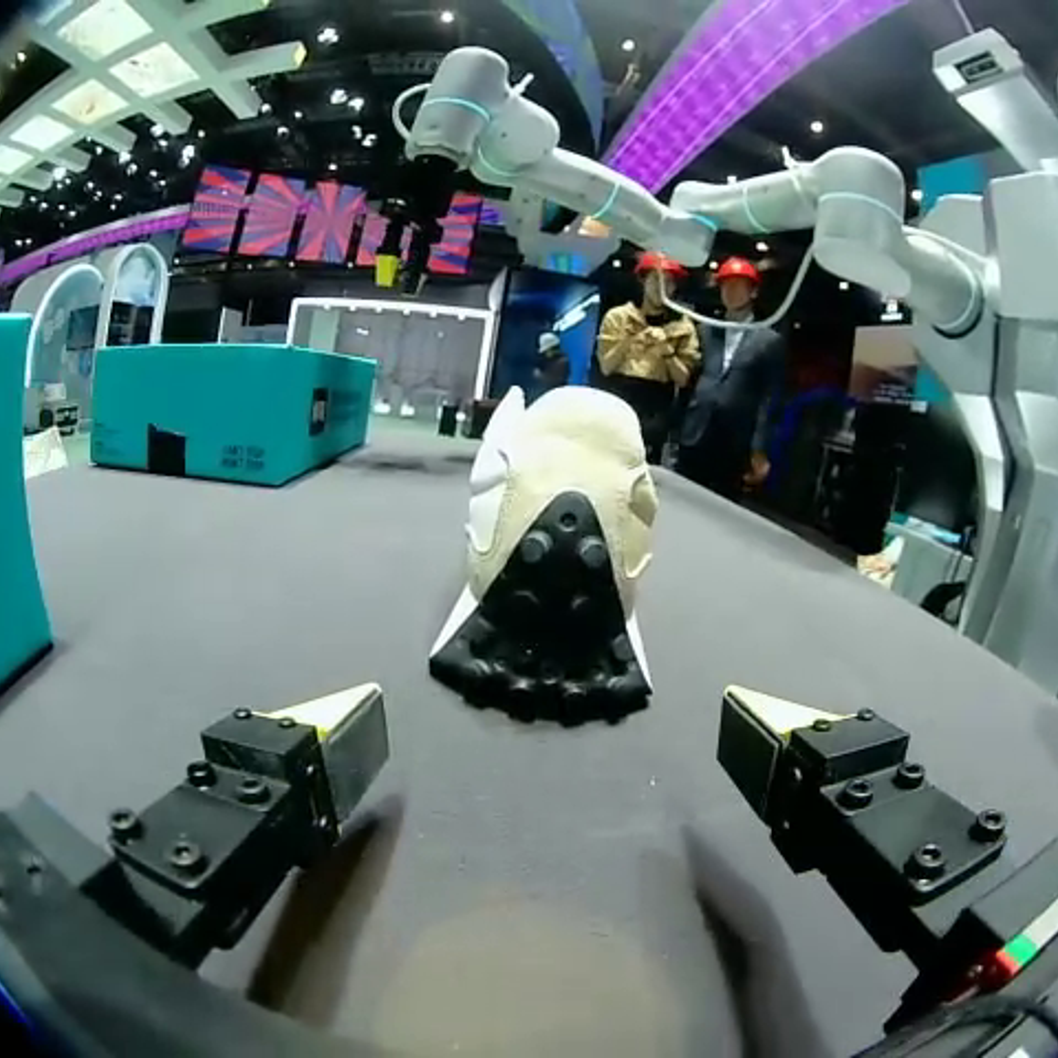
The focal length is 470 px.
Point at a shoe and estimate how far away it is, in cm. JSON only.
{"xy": [538, 640], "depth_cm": 16.0}
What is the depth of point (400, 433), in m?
0.920
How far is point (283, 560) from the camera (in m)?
0.252
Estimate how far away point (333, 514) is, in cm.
35.6
